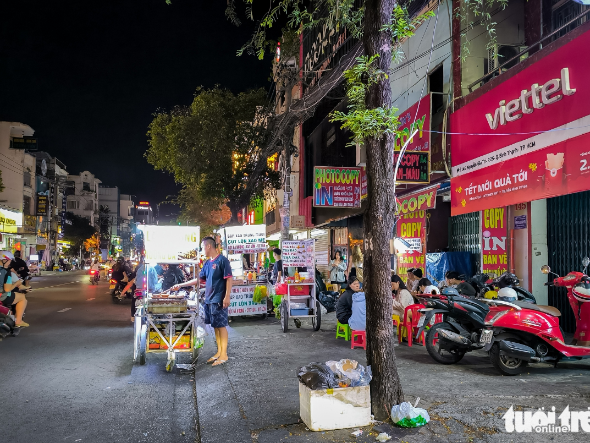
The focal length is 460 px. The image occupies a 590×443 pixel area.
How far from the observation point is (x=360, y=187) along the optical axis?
1611 centimetres

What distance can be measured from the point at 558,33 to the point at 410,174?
166 inches

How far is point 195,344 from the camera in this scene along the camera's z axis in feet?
24.4

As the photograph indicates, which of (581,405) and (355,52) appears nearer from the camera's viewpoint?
(581,405)

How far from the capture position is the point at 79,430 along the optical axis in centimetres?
465

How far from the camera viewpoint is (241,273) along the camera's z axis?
16.1 m

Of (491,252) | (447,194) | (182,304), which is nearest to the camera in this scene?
(182,304)

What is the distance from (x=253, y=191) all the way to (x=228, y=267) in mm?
16206

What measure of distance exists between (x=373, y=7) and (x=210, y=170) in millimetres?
17860

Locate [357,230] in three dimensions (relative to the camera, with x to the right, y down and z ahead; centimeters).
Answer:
(262, 39, 1957)

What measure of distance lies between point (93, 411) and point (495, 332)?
5.20 m

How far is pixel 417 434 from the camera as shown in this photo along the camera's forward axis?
14.1 ft

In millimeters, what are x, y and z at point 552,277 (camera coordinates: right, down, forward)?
(5507, 1198, 9984)

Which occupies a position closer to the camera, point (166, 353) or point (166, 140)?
point (166, 353)

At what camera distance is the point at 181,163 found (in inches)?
928

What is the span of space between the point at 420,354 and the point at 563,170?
12.7 ft

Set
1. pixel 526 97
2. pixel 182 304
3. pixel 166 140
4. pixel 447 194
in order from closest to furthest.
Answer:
pixel 182 304 < pixel 526 97 < pixel 447 194 < pixel 166 140

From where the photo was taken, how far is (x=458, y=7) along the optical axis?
36.5 ft

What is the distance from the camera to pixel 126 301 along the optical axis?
18444mm

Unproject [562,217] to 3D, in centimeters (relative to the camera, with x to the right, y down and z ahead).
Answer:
(547, -9, 958)

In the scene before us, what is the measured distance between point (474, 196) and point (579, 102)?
306 centimetres

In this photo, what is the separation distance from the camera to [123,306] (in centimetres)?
1656

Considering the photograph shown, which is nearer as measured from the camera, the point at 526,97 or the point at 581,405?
the point at 581,405
